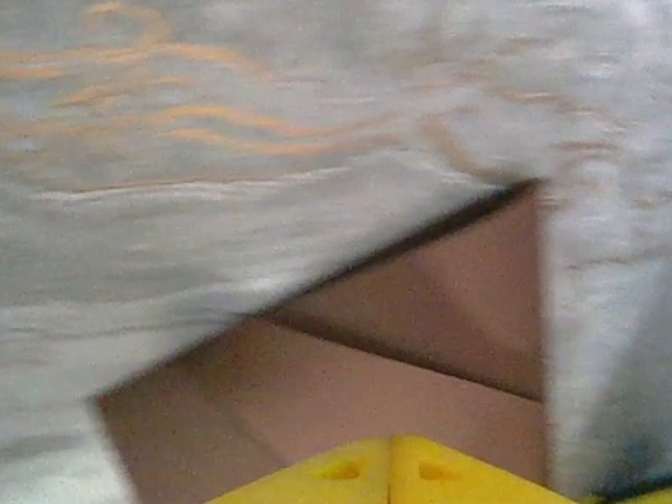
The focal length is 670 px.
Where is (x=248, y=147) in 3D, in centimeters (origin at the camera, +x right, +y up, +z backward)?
(-1.3, 1.6, -10.2)

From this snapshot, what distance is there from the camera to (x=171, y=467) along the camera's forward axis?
0.110 m

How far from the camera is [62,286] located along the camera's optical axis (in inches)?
3.61

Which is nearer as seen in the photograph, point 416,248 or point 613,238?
point 416,248

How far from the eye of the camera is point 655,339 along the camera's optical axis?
0.645 feet

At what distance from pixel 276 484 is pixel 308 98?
5.8 cm

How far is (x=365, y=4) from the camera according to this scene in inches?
4.18

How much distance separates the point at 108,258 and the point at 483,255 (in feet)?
0.252

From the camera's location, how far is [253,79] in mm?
99

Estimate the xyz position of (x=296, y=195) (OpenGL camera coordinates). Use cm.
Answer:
(-0.6, 0.9, -10.9)

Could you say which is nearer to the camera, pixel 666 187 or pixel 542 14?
pixel 542 14

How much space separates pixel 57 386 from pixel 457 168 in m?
0.078

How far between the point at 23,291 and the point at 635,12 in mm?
138

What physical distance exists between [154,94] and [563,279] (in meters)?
0.108

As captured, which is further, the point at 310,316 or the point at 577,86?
the point at 577,86

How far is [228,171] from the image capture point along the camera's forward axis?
0.331 ft

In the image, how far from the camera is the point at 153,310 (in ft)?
0.329

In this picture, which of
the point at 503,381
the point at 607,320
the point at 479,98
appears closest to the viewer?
the point at 479,98

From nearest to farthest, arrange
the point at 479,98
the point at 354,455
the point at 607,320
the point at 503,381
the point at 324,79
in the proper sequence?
the point at 354,455, the point at 324,79, the point at 479,98, the point at 503,381, the point at 607,320

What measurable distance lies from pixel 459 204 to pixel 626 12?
0.063 metres

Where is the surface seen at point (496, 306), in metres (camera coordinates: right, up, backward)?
(0.036, -0.012, -0.147)

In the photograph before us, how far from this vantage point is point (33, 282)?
9.0 centimetres

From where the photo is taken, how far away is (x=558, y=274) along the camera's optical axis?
0.157 metres
